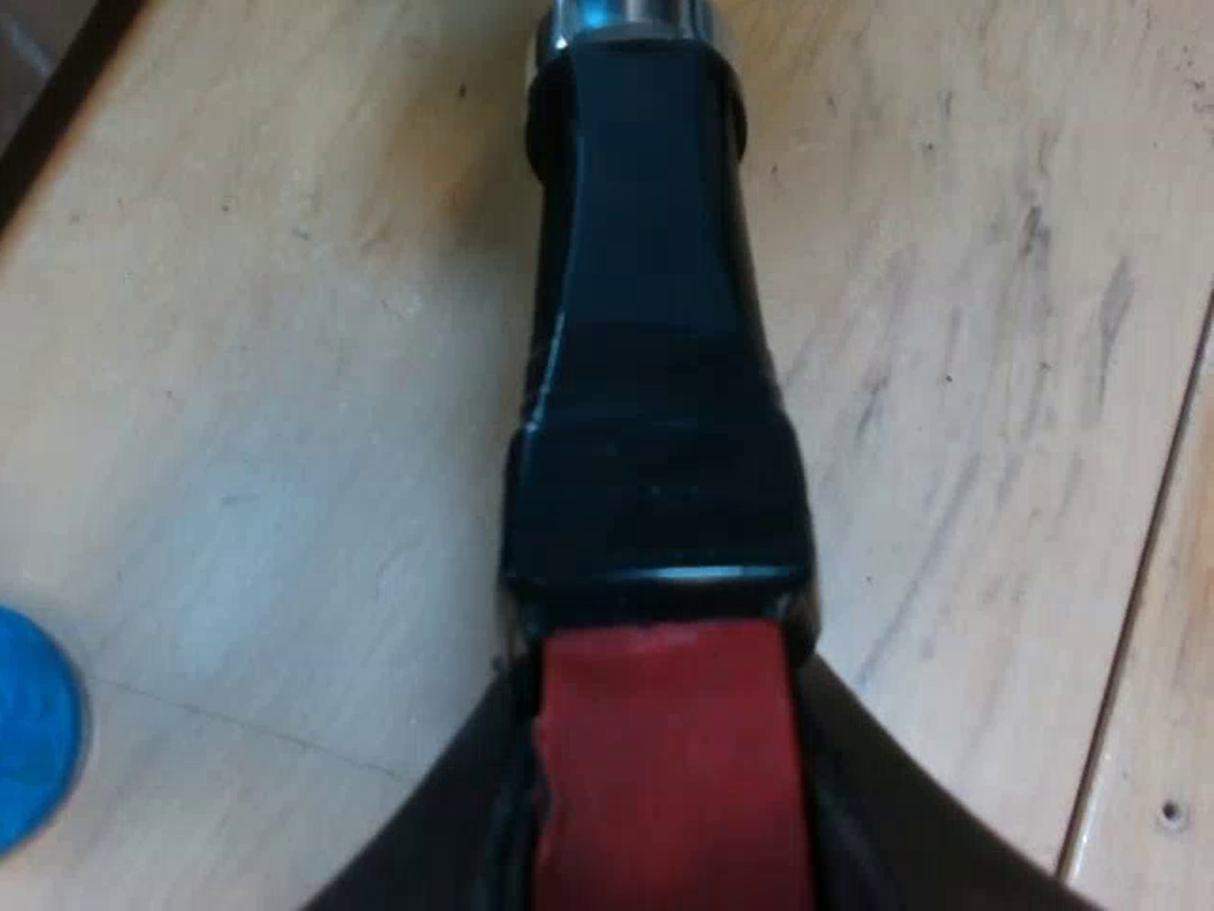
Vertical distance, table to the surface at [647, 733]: 13.7 cm.
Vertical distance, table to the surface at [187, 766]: 0.0 cm.
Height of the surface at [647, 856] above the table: 13.9 cm.
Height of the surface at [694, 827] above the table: 13.8 cm.
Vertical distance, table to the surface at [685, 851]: 13.9 cm.
